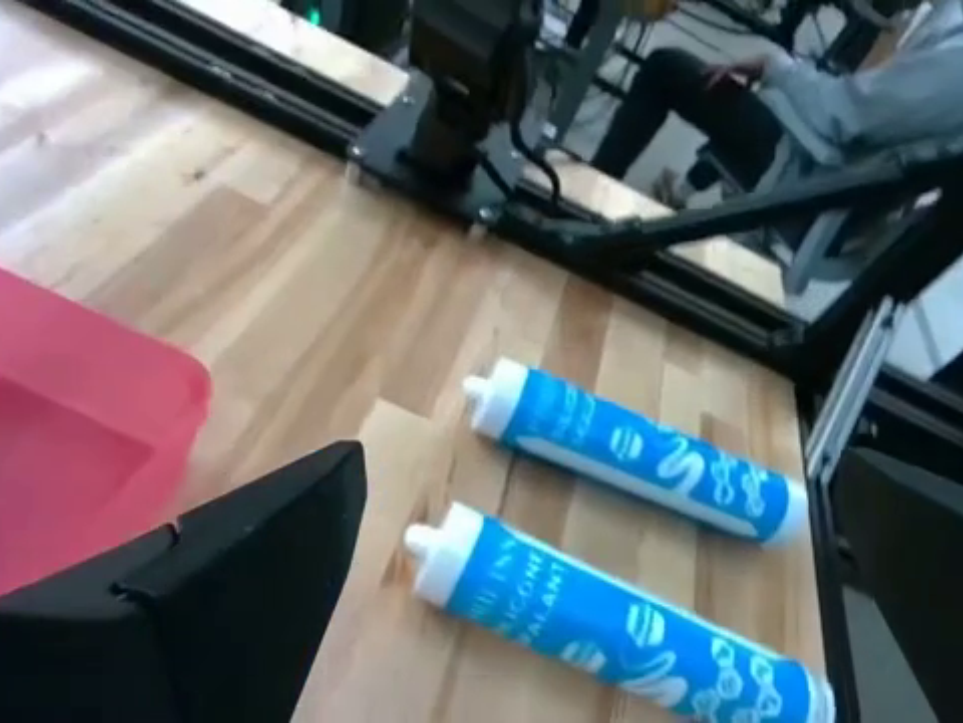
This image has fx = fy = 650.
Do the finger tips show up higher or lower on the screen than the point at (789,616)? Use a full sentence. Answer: In the picture, the finger tips appear higher than the point at (789,616).
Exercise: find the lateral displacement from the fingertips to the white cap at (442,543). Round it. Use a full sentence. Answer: Lining my fingers up with the white cap at (442,543) takes a sideways move of 6 cm left.
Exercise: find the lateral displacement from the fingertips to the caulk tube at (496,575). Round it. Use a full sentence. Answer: Lining my fingers up with the caulk tube at (496,575) takes a sideways move of 4 cm left.
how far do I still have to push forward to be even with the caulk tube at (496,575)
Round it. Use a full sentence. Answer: The gripper's remaining advance to be level with the caulk tube at (496,575) is 15 cm.
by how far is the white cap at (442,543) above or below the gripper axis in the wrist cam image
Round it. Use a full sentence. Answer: The gripper-frame vertical offset from the gripper line to the white cap at (442,543) comes out to 12 cm down.
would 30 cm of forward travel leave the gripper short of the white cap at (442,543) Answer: No
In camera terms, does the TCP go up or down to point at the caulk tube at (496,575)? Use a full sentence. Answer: In my own camera frame, to point at the caulk tube at (496,575) I have to go down.
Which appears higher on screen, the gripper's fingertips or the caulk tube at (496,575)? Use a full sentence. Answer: In the picture, the gripper's fingertips appear higher than the caulk tube at (496,575).
